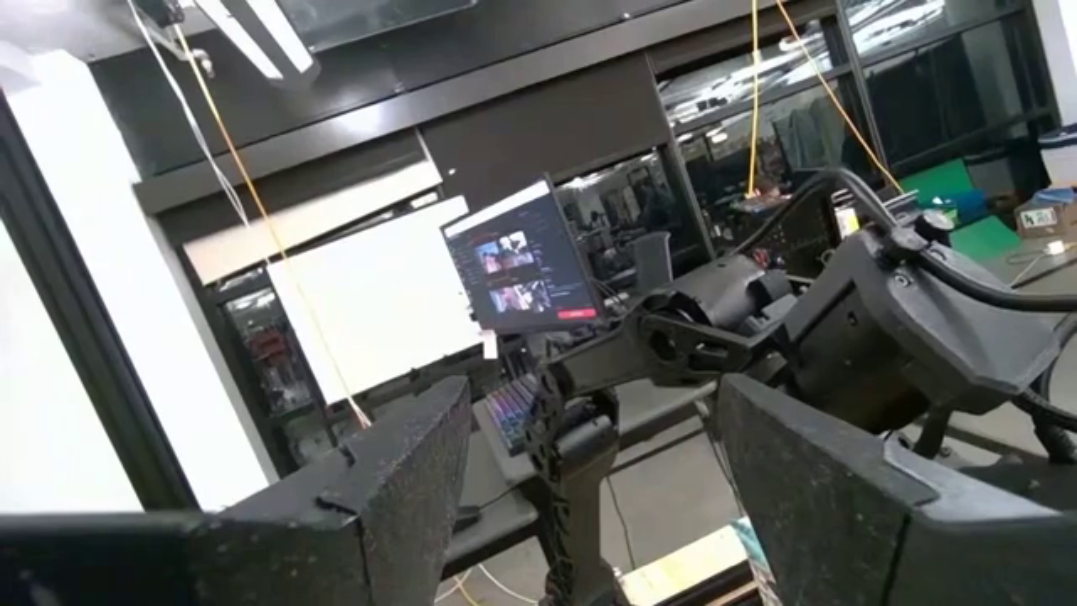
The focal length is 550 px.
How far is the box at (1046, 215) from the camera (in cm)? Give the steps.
True size: about 28.9 cm
Edge pixels: (1044, 191), (1048, 236)
Size in pixels = sqrt((1048 - 1044)^2 + (236 - 191)^2) = 45 px
Distance = focal length * true size / size in pixels = 550 * 28.9 / 45 = 353.2 cm
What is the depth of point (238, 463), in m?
3.162
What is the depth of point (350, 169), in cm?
335.6
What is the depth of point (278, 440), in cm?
344.3
